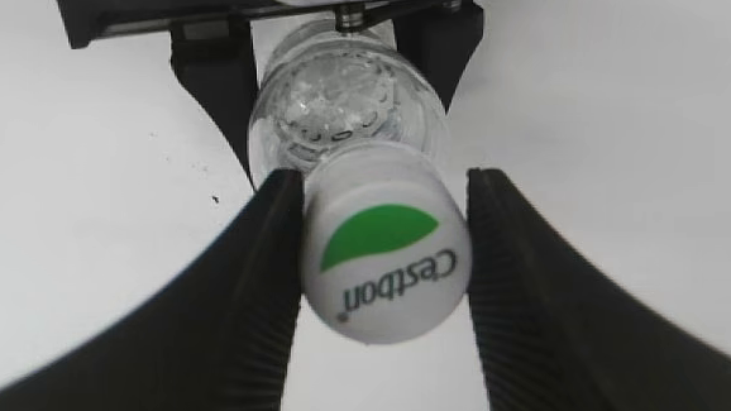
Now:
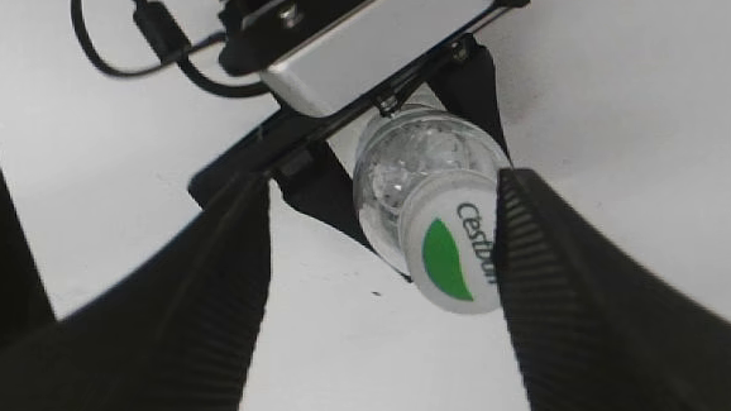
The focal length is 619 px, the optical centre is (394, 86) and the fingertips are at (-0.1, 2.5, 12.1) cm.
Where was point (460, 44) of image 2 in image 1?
out of view
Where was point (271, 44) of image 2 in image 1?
out of view
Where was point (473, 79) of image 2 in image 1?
[453, 37]
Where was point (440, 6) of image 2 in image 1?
out of view
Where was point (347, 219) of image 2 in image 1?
[231, 117]
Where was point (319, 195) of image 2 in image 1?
[213, 77]
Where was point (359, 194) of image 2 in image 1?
[264, 103]
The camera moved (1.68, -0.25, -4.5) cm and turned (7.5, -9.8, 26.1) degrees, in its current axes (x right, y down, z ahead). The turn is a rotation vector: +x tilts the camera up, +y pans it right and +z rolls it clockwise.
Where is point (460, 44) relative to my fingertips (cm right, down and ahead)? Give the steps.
In image 1: out of view, so can't triangulate
Depth ≈ 25.4 cm
Right of the camera = (x − centre x) × depth ÷ focal length = (460 − 394) × 25.4 ÷ 619 = 2.7 cm
Down from the camera = (y − centre y) × depth ÷ focal length = (44 − 86) × 25.4 ÷ 619 = -1.7 cm
From the fingertips = (right, down, depth) − fingertips = (2.7, -1.7, 25.4) − (-0.1, 2.5, 12.1) = (2.8, -4.2, 13.3) cm
Between the fingers? no
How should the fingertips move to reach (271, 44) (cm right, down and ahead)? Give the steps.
In image 1: out of view, so can't triangulate
Depth ≈ 16.6 cm
Right of the camera = (x − centre x) × depth ÷ focal length = (271 − 394) × 16.6 ÷ 619 = -3.3 cm
Down from the camera = (y − centre y) × depth ÷ focal length = (44 − 86) × 16.6 ÷ 619 = -1.1 cm
From the fingertips = (right, down, depth) − fingertips = (-3.3, -1.1, 16.6) − (-0.1, 2.5, 12.1) = (-3.2, -3.6, 4.5) cm
Between the fingers? no
